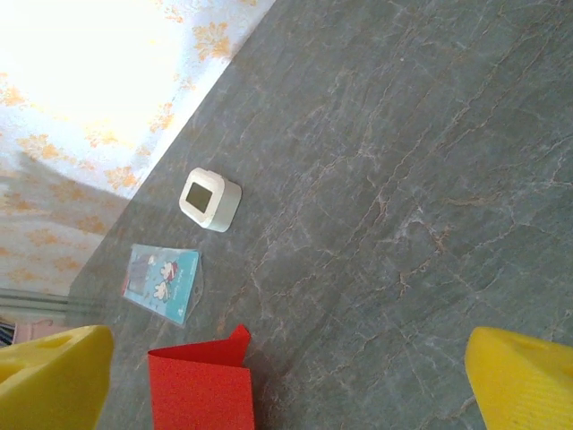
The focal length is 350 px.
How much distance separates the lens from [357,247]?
0.797ft

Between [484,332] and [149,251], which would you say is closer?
[484,332]

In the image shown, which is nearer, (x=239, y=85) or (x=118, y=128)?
(x=239, y=85)

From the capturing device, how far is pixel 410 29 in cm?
26.4

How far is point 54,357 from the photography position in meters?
0.072

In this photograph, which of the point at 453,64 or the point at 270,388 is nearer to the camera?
the point at 453,64

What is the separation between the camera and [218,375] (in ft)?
0.788

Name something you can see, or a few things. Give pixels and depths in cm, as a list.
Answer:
- paper (201, 394): 24.1 cm

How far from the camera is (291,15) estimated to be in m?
0.402

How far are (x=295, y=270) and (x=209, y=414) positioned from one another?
4.63 inches

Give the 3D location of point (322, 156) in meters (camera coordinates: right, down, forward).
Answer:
(0.027, -0.047, 0.295)

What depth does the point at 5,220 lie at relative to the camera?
0.612 m

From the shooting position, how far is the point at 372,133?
0.262m

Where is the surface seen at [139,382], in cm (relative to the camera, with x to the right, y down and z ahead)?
(-18.2, 20.6, 41.9)

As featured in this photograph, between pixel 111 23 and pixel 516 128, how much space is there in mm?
453

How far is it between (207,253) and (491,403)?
1.103ft

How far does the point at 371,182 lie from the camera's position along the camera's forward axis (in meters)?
0.250

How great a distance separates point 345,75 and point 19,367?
0.973 ft
